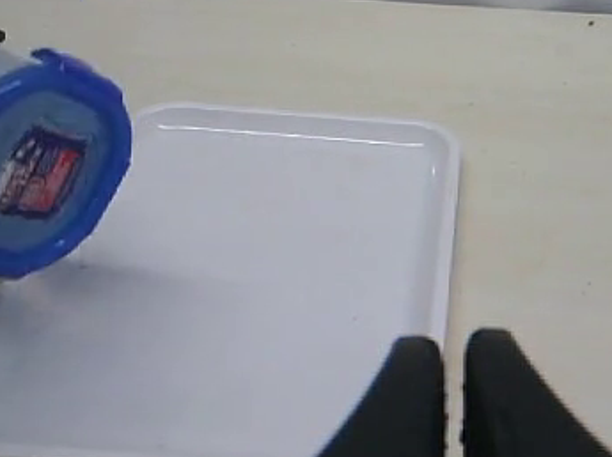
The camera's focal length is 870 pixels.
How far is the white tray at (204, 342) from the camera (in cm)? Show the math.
True size ≈ 20.3 cm
Edges: (20, 282), (446, 315)
Size in the image = sqrt((446 - 20)^2 + (315 - 282)^2) = 427 px
Distance from the camera = focal length * true size / size in the image = 870 * 20.3 / 427 = 41.4 cm
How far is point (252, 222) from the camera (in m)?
0.469
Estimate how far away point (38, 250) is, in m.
0.336
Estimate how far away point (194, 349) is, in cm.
39.1
